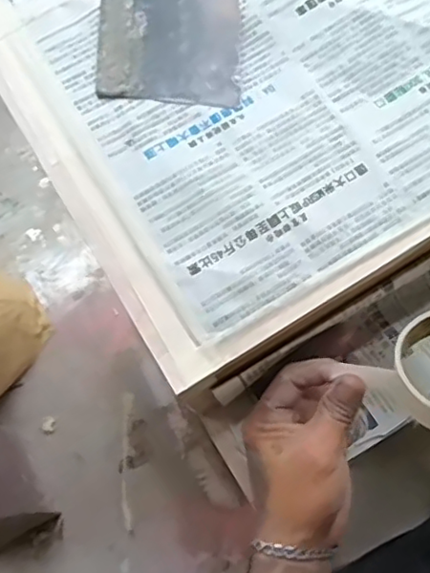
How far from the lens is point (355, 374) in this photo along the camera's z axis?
37.1 centimetres

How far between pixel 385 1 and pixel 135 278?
0.872 feet

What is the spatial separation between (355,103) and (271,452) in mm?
239

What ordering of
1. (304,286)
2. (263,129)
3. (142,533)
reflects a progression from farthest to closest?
(142,533) > (263,129) > (304,286)

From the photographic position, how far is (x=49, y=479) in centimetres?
133.0

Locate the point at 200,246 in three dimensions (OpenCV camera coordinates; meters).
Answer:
(-0.008, -0.025, 0.393)

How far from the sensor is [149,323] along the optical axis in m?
0.38

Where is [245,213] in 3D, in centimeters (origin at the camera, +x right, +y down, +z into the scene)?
(2.0, -4.7, 39.6)

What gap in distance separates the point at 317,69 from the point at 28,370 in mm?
1112

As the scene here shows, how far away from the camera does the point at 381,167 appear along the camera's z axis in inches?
15.52

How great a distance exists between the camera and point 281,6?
442 mm

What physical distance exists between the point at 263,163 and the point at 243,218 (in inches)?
1.64

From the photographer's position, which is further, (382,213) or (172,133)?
(172,133)

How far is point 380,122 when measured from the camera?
40.6 centimetres

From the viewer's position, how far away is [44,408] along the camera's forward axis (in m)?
1.38

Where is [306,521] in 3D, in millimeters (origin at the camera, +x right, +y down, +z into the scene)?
(57, 145, 370)

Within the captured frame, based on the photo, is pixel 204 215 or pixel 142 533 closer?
pixel 204 215

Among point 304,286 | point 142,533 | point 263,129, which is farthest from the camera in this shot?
point 142,533

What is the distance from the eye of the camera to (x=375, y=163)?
39.5 centimetres

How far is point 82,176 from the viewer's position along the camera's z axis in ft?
1.39

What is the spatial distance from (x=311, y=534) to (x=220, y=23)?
0.35 m

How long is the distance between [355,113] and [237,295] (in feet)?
0.49
